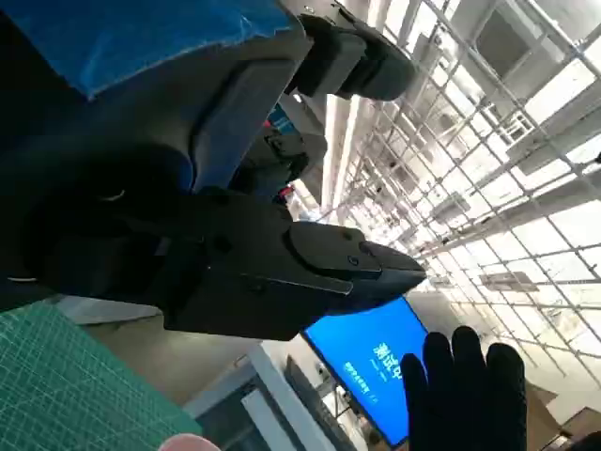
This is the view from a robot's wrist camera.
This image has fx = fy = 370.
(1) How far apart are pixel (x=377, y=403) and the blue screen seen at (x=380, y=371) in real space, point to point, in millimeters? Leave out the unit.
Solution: 100
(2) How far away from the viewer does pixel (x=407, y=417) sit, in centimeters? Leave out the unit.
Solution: 118.3
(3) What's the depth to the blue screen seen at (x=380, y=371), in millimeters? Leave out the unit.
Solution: 1191
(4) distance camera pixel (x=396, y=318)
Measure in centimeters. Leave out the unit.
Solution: 121.4
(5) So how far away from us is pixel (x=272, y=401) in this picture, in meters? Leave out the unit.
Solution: 1.018
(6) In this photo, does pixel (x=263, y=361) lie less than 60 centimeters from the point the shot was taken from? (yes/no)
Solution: no
